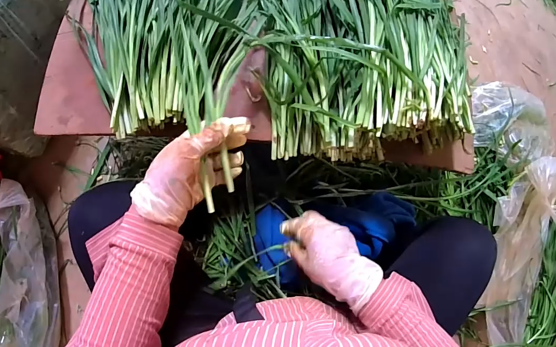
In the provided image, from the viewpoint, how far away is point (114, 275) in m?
0.271

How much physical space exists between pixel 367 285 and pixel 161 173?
24.9cm

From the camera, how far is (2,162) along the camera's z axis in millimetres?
764

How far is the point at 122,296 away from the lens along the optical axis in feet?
0.873

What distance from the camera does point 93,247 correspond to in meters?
0.302

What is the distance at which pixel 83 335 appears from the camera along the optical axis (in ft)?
0.811

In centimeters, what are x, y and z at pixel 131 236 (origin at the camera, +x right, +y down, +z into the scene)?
(-13.9, 5.7, 28.0)

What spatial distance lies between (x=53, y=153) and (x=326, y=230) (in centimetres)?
81.3

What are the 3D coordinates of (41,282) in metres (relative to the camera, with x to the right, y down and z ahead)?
(-0.624, 0.258, 0.642)

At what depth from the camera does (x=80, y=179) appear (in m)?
0.778

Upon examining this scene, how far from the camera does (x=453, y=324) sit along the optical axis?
393mm

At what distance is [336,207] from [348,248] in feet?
0.663

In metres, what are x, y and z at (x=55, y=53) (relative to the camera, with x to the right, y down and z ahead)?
(-0.396, -0.244, 0.461)

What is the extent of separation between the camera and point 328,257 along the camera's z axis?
0.360 m

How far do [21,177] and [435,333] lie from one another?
1.092 m

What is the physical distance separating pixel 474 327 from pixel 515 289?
23.0 centimetres

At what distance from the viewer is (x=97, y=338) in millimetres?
246
